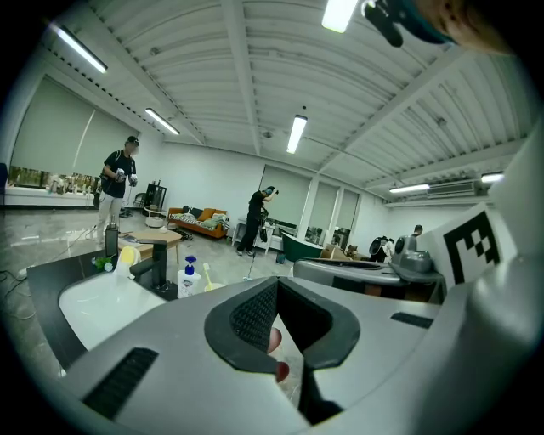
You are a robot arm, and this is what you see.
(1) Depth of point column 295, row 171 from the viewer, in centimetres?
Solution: about 382.8 centimetres
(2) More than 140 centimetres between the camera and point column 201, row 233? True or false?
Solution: true
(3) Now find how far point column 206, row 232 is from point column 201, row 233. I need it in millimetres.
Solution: about 440 millimetres
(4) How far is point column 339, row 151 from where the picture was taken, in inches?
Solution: about 88.9 inches
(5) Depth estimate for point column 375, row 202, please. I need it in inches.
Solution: about 154.1 inches
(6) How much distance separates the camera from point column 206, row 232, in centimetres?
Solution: about 304.7 centimetres
